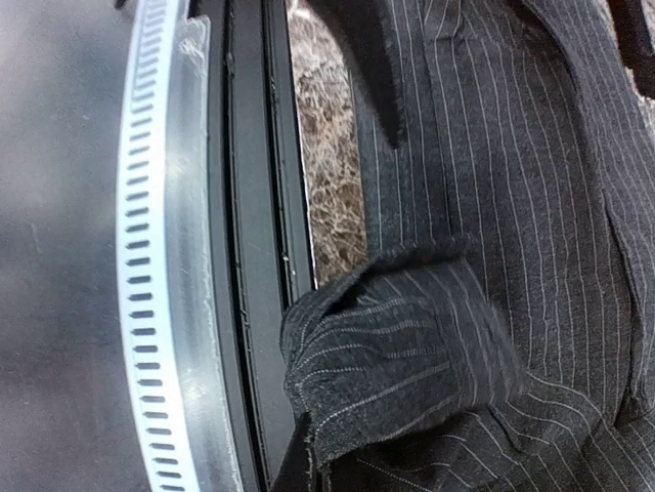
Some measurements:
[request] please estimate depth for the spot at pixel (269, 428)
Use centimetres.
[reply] Somewhere near 18.5 centimetres.
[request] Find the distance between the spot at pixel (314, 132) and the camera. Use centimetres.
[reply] It's 20.7 centimetres away.
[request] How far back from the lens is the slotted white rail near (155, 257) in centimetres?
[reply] The camera is 20.0 centimetres from the slotted white rail near (155, 257).
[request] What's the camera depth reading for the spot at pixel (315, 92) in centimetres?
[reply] Its depth is about 21.0 centimetres.
